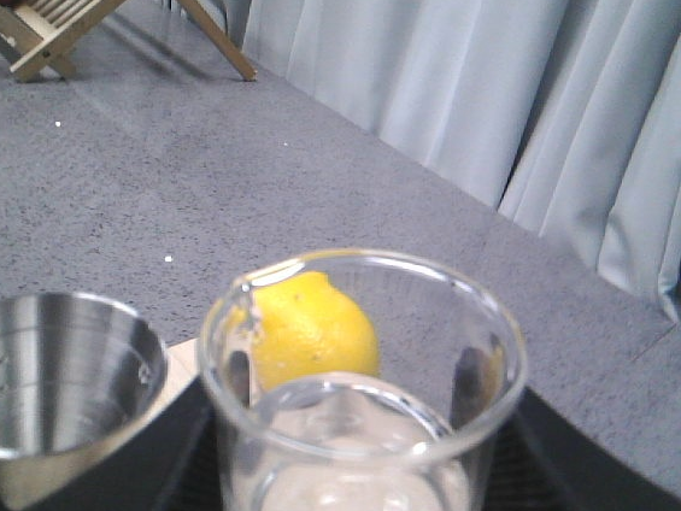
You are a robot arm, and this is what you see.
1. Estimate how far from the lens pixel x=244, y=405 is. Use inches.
4.3
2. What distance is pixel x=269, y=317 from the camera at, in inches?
4.4
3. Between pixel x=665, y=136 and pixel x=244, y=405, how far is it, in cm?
48.8
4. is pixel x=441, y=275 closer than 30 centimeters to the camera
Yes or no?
Yes
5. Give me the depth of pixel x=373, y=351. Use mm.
119
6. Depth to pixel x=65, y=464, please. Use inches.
5.2
